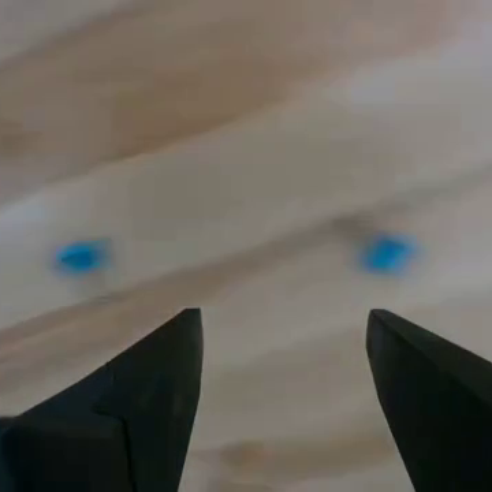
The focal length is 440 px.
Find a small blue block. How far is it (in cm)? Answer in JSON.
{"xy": [388, 250], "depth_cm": 16.8}
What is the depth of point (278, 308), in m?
0.178
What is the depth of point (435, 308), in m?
0.180
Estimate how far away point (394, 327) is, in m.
0.092
